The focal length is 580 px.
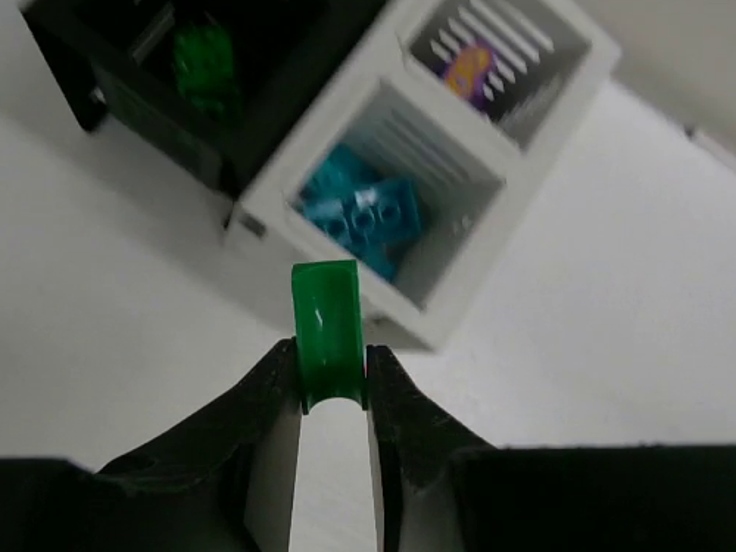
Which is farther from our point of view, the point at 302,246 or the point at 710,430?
the point at 710,430

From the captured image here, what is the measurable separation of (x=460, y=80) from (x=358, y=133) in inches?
2.45

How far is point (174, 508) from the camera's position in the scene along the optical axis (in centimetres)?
5.3

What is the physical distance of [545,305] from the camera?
41.8 cm

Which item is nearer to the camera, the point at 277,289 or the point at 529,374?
the point at 277,289

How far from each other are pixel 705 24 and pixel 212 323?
39.2cm

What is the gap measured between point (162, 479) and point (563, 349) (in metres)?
0.391

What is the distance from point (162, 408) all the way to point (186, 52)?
202 mm

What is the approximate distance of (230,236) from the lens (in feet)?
1.173

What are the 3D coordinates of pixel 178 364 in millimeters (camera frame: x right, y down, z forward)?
(-114, 53, 341)

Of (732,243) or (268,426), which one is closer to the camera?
(268,426)

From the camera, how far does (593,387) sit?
0.422 metres

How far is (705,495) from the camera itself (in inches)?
1.28

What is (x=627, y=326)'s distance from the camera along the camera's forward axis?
0.437m

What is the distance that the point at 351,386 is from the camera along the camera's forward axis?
0.455 ft

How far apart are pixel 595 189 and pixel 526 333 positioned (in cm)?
12.7

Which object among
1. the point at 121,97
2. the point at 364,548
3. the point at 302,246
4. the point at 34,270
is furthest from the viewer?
the point at 364,548

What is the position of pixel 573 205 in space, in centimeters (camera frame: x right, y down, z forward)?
(15.3, -5.3, 43.5)

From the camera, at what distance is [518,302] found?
412 millimetres

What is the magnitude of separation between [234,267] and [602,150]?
29.4 centimetres

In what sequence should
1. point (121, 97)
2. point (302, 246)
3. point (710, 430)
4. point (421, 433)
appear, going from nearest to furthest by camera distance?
point (421, 433) < point (302, 246) < point (121, 97) < point (710, 430)

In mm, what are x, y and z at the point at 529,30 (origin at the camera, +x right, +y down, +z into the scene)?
(86, -131, 310)

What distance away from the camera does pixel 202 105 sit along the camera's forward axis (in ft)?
1.011
